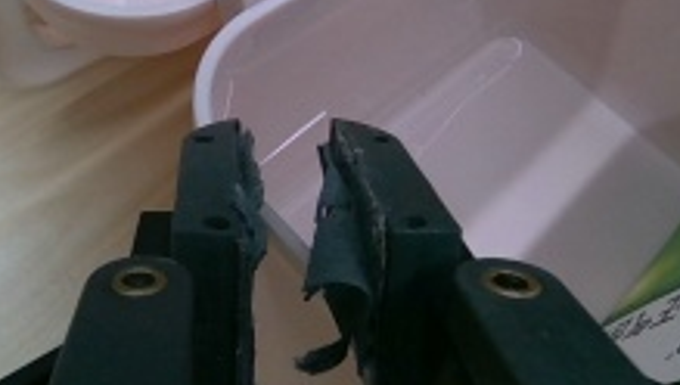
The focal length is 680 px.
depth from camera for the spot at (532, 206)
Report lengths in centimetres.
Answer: 28.3 cm.
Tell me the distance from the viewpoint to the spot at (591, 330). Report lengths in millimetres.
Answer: 70 mm.
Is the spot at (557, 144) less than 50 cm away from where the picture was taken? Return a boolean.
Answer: True
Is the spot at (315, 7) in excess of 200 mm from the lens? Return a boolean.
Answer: False
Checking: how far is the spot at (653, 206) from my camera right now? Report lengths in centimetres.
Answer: 29.6 cm.
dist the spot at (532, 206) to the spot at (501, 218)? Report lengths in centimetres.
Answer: 1.6 cm.
